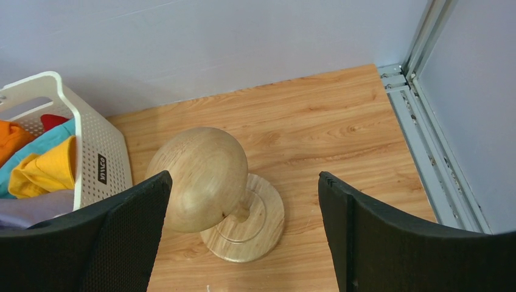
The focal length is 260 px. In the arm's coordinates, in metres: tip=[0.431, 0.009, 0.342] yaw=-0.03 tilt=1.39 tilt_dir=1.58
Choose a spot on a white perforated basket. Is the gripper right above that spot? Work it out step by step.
White perforated basket: at (101, 142)
Where the gripper would land: (291, 253)
Gap right in the picture ≈ -0.330 m
Gap up in the picture ≈ 0.182 m
Picture right, in the arm's axes = (cos(yaw), sin(yaw)) = (cos(-0.03), sin(-0.03)) = (1.000, -0.030)
Picture up, in the arm's axes = (-sin(yaw), cos(yaw)) = (0.030, 1.000)
Move = gap right × picture right + gap up × picture up = -0.330 × (1.000, -0.030) + 0.182 × (0.030, 1.000) = (-0.325, 0.192) m
Target = tip + move = (0.431, 0.009) + (-0.325, 0.192) = (0.106, 0.201) m
Distance to move = √((-0.325)² + 0.192²) = 0.377 m
Lined up (within 0.02 m)? 0.377 ≥ 0.02, so no
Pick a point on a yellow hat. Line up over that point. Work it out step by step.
Yellow hat: at (42, 176)
Where the gripper would land: (291, 253)
Gap right in the picture ≈ -0.371 m
Gap up in the picture ≈ 0.099 m
Picture right, in the arm's axes = (cos(yaw), sin(yaw)) = (cos(-0.03), sin(-0.03)) = (1.000, -0.030)
Picture up, in the arm's axes = (-sin(yaw), cos(yaw)) = (0.030, 1.000)
Move = gap right × picture right + gap up × picture up = -0.371 × (1.000, -0.030) + 0.099 × (0.030, 1.000) = (-0.368, 0.110) m
Target = tip + move = (0.431, 0.009) + (-0.368, 0.110) = (0.063, 0.119) m
Distance to move = √((-0.368)² + 0.110²) = 0.384 m
Lined up to begin with (within 0.02 m)? 0.384 ≥ 0.02, so no
